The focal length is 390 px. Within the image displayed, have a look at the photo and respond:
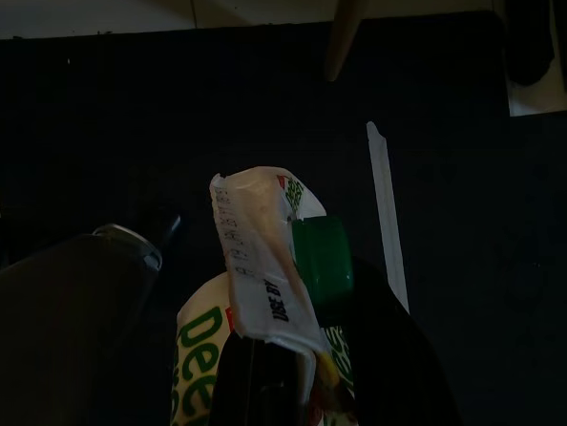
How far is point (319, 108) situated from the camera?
2.225ft

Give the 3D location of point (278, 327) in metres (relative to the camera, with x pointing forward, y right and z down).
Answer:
(0.064, -0.001, 0.019)

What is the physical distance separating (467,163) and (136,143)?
0.606 metres

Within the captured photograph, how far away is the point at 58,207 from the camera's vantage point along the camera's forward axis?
0.631 m

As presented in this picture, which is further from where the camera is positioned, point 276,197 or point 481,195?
point 481,195

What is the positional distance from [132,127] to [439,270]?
2.007 feet

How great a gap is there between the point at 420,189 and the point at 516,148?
218 mm

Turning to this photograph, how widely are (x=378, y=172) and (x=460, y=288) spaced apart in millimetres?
275

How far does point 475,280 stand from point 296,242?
29.76 inches

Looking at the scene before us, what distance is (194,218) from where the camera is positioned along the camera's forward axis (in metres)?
0.666

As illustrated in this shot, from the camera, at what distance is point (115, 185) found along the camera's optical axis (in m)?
0.643

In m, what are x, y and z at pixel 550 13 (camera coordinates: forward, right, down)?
(0.733, 0.523, -0.390)

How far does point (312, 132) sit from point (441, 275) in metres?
0.362

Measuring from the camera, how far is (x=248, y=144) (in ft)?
2.175

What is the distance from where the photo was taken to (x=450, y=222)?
718 millimetres

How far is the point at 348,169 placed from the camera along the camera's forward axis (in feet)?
2.264

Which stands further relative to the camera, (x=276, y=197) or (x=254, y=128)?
(x=254, y=128)

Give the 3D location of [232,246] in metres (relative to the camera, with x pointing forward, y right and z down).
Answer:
(0.076, -0.010, 0.007)

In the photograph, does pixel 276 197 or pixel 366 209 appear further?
pixel 366 209

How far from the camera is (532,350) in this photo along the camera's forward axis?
0.753m

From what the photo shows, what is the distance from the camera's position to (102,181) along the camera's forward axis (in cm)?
63.9
